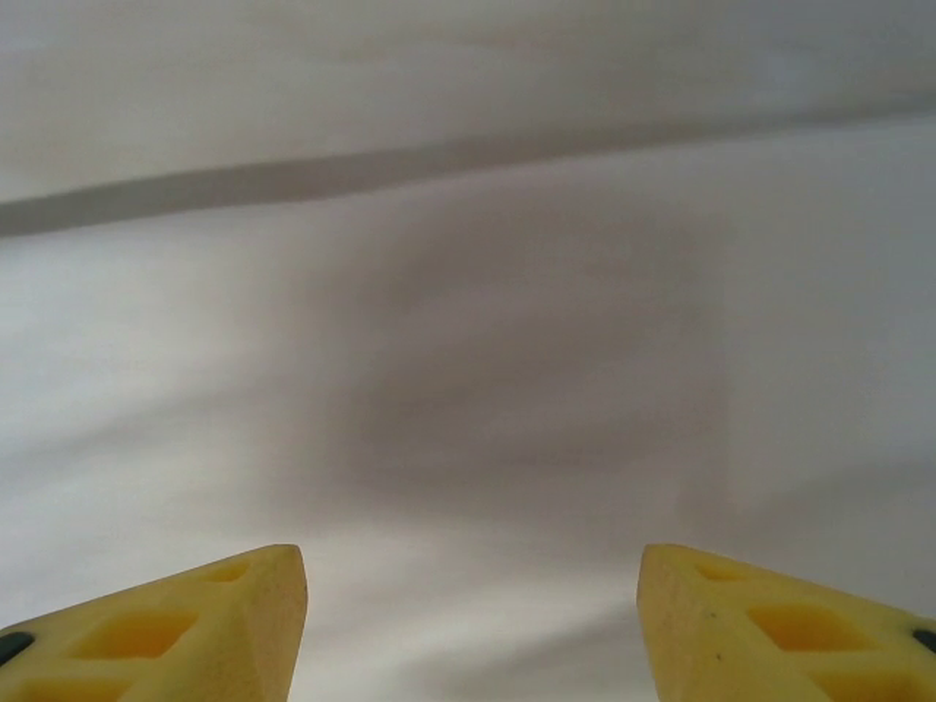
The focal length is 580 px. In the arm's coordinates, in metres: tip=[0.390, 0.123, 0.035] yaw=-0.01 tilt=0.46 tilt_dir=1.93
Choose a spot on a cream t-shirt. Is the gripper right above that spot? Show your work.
Cream t-shirt: pixel (497, 410)
Spot straight below the gripper: (493, 525)
Error right in the image ≈ 0.002 m
Error up in the image ≈ 0.024 m
Image right, in the arm's axes = (cos(yaw), sin(yaw)) = (cos(-0.01), sin(-0.01)) = (1.000, -0.010)
Image up, in the arm's axes = (-sin(yaw), cos(yaw)) = (0.010, 1.000)
Move = error right × image right + error up × image up = 0.002 × (1.000, -0.010) + 0.024 × (0.010, 1.000) = (0.002, 0.024) m
Target = tip + move = (0.390, 0.123) + (0.002, 0.024) = (0.392, 0.147) m
Length of the move = √(0.002² + 0.024²) = 0.024 m
Lined up (within 0.02 m)? 0.024 ≥ 0.02, so no
